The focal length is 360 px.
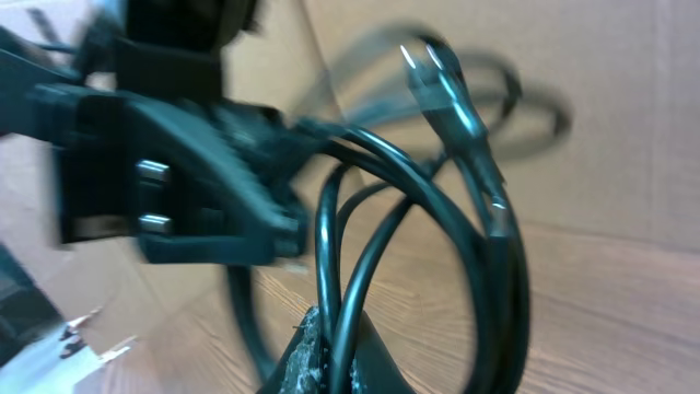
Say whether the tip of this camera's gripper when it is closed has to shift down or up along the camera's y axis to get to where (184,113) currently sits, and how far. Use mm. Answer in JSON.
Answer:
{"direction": "up", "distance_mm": 66}

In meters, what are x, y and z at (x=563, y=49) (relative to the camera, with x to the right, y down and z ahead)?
(0.300, -0.201, 0.487)

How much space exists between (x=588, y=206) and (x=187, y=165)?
2.082 feet

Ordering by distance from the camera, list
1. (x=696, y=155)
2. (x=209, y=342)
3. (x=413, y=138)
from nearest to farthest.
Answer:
1. (x=696, y=155)
2. (x=209, y=342)
3. (x=413, y=138)

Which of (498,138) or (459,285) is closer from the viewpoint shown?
(459,285)

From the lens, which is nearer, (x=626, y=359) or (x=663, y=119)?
(x=626, y=359)

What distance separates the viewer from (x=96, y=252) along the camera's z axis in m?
0.743

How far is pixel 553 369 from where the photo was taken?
0.408 meters

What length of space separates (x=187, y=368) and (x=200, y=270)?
26.2 cm

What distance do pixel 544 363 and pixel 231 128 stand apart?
45.4cm

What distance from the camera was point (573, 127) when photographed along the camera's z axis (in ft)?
1.733

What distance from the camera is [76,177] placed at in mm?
134

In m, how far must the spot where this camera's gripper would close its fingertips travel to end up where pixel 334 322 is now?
0.019

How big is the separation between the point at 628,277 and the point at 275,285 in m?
0.637

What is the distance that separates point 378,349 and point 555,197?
2.112 ft

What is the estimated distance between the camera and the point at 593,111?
0.498 meters

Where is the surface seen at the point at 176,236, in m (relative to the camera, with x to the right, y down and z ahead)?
(-0.062, 0.015, 0.129)

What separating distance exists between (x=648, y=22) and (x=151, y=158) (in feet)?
1.777

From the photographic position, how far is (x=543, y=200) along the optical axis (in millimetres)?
628

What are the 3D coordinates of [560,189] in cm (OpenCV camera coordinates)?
(35.9, -0.9, 59.2)

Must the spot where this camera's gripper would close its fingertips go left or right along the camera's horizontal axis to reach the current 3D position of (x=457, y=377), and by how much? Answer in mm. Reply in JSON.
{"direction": "right", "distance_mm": 140}

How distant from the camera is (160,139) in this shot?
0.394ft

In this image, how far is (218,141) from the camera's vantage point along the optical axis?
0.126 m

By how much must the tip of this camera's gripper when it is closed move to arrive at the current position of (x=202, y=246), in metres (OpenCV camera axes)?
(-0.048, -0.018, 0.023)

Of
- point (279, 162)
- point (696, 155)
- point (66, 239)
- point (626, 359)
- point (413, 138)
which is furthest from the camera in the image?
point (413, 138)

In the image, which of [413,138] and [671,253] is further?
[413,138]

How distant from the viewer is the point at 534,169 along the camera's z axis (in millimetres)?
610
